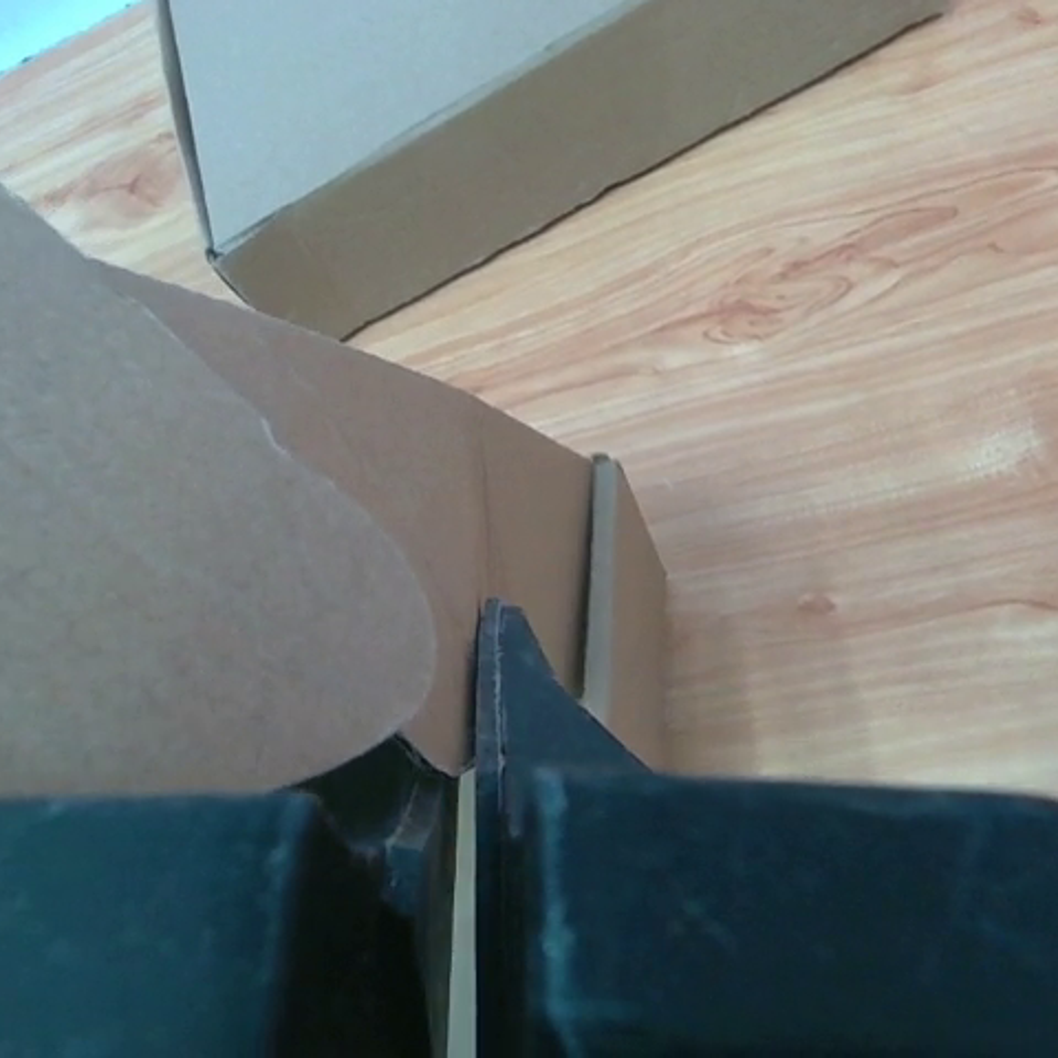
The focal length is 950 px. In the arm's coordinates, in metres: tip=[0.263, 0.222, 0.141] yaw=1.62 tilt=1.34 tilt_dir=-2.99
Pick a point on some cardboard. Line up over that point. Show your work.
Cardboard: pixel (402, 126)
Going straight down, the gripper lands at: (429, 637)
Gap right in the picture ≈ -0.049 m
Gap up in the picture ≈ 0.204 m
Picture right, in the arm's axes = (cos(yaw), sin(yaw)) = (cos(1.62), sin(1.62)) = (-0.049, 0.999)
Picture up, in the arm's axes = (-sin(yaw), cos(yaw)) = (-0.999, -0.049)
Move = gap right × picture right + gap up × picture up = -0.049 × (-0.049, 0.999) + 0.204 × (-0.999, -0.049) = (-0.201, -0.059) m
Goal = tip + move = (0.263, 0.222) + (-0.201, -0.059) = (0.062, 0.163) m
Distance to move = √((-0.201)² + (-0.059)²) = 0.209 m
Lined up before the move (within 0.02 m)? 0.209 ≥ 0.02, so no
